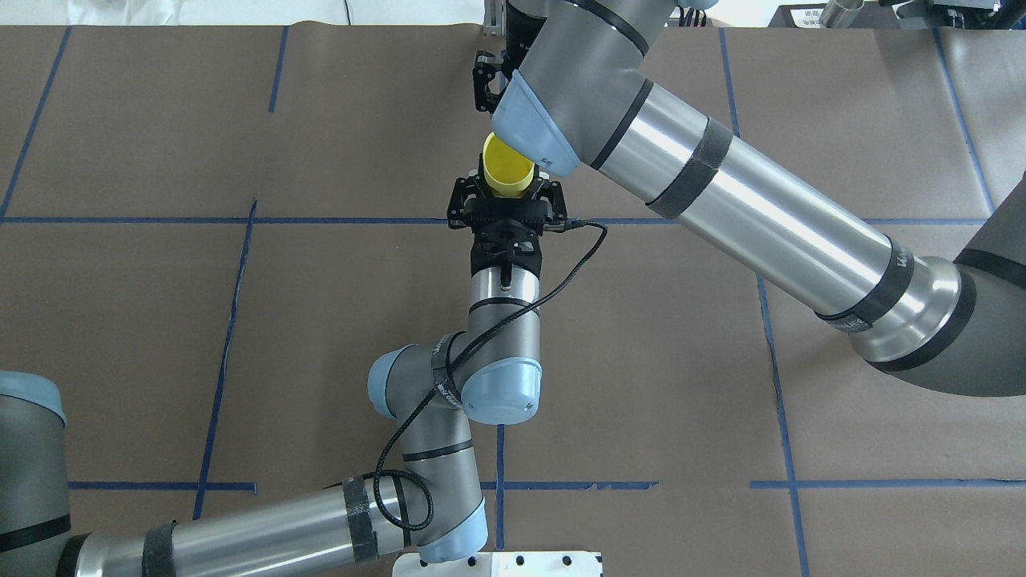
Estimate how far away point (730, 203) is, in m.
0.399
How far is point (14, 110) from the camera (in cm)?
97.1
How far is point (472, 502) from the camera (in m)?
0.573
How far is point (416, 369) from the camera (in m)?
0.579
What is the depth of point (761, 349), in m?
0.826
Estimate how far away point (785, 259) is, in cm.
40.8
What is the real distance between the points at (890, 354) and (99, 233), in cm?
106.1
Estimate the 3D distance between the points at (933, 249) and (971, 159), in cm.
19.5
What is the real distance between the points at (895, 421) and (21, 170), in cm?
141.1
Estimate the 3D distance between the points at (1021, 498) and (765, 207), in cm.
71.5
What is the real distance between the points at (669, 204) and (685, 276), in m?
0.477
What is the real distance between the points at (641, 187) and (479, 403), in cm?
24.6
